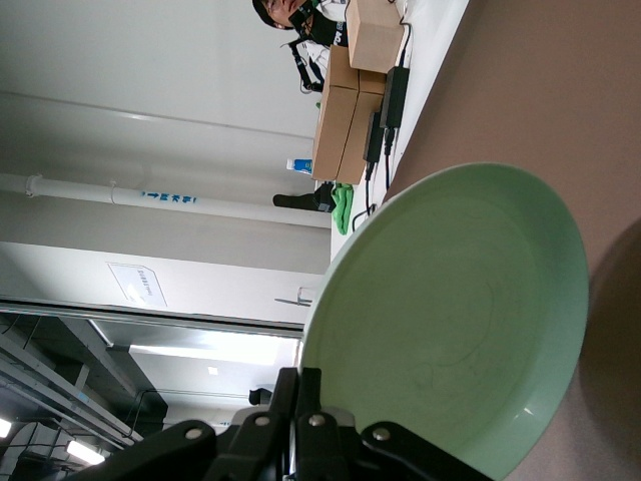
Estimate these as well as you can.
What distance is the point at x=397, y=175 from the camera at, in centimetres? approximately 67.6 cm
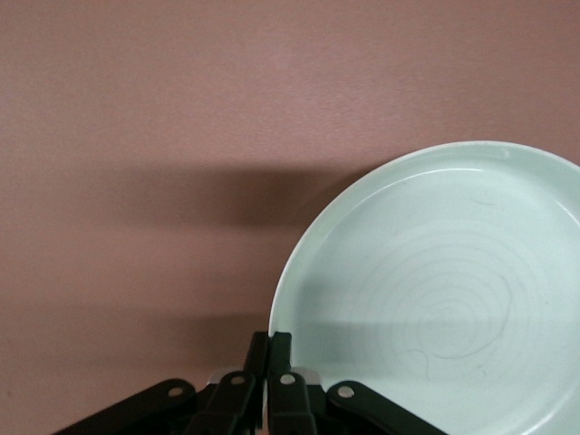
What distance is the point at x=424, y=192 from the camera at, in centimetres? approximately 15.7 cm
